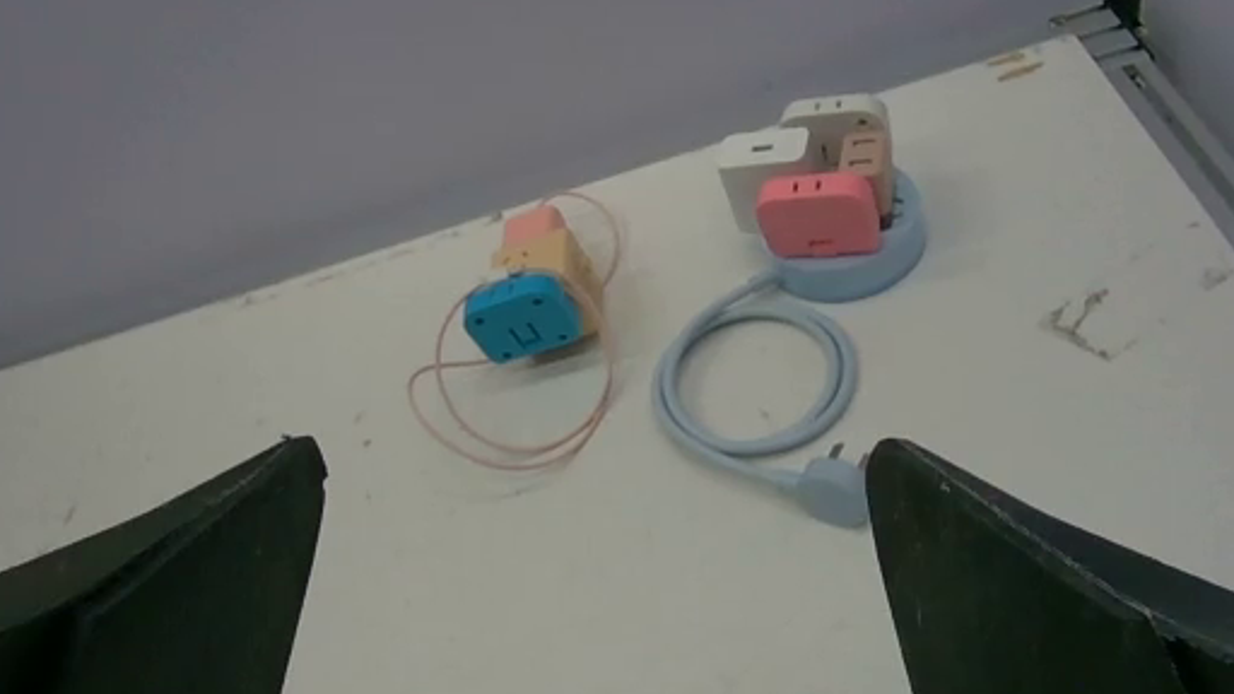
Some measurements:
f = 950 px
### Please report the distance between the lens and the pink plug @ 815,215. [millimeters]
Close to 538mm.

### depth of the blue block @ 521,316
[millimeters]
It's 580mm away.

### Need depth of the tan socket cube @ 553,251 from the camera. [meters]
0.605m, roughly.

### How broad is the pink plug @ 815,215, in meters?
It measures about 0.066m.

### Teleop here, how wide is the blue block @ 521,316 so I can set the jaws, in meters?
Best guess: 0.068m.

